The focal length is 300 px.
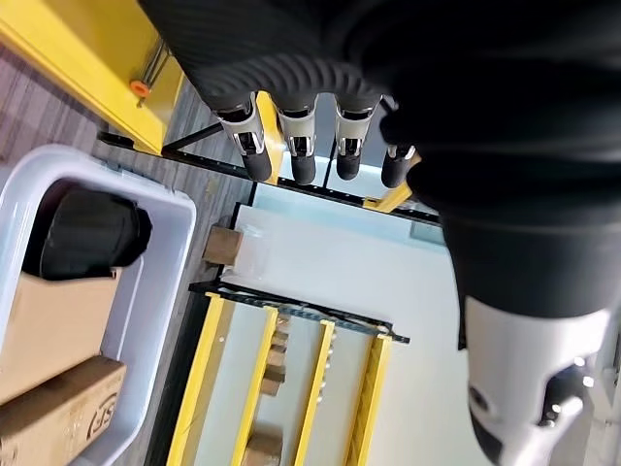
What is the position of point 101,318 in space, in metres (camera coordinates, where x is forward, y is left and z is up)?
(0.483, 0.341, -0.108)

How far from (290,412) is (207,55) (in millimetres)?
1688

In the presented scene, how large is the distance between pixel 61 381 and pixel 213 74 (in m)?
0.534

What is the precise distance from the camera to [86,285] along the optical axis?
0.430 m

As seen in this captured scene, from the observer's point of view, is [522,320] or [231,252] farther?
[231,252]

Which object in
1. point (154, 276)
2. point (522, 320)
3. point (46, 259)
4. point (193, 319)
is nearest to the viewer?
point (522, 320)

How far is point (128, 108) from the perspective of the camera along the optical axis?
64.2cm

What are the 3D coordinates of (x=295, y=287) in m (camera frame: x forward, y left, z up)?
(1.726, 0.123, -0.213)

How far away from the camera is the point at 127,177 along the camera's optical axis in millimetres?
389

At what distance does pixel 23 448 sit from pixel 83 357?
142mm

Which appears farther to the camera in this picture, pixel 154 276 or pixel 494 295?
pixel 154 276

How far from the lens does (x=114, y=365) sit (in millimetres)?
511

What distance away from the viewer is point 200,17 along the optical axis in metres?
0.066

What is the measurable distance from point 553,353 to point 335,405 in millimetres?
1724

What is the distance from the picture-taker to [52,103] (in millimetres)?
639

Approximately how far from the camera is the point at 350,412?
1.600m

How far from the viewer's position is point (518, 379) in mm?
67

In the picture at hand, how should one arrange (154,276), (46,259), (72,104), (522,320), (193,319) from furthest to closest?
1. (193,319)
2. (72,104)
3. (154,276)
4. (46,259)
5. (522,320)

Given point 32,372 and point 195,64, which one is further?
point 32,372

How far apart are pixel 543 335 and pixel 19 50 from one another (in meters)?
0.689

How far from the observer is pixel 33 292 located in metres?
0.345

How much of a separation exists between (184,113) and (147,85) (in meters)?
0.507

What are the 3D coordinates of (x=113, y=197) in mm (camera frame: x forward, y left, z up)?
(419, 280, 73)
